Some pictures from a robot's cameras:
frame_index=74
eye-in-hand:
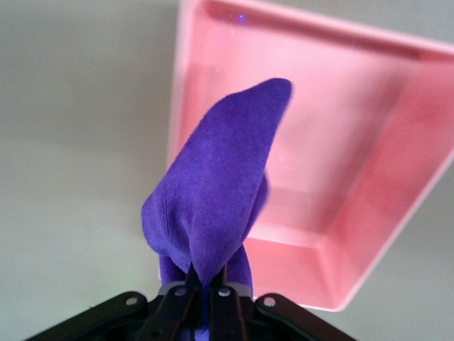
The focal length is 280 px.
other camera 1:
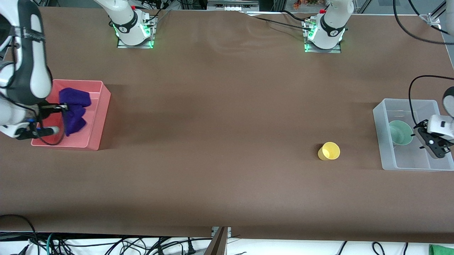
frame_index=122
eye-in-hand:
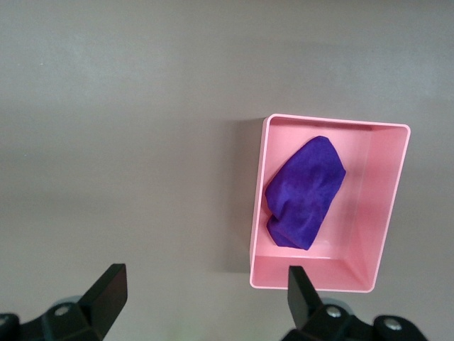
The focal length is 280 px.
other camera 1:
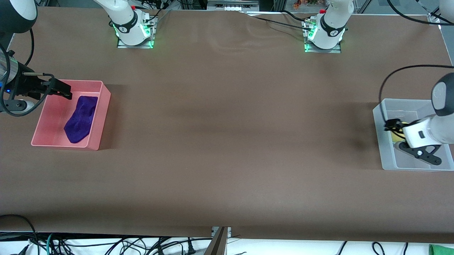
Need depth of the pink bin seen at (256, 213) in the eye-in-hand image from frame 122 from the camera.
approx. 510 mm
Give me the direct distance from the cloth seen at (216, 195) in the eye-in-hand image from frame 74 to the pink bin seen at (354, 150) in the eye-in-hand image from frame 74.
approx. 258 mm
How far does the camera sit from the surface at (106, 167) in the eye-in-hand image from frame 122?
approx. 551 mm
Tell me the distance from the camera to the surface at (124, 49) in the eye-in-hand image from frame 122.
approx. 502 mm
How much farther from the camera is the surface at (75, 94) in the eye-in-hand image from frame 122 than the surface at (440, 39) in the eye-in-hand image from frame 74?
240 mm
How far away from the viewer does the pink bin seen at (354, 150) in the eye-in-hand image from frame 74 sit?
approx. 346 mm
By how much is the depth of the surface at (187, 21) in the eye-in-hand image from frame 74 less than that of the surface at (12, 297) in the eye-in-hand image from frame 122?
416 mm
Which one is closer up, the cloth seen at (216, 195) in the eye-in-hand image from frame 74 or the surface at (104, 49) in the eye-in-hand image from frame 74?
the cloth seen at (216, 195) in the eye-in-hand image from frame 74
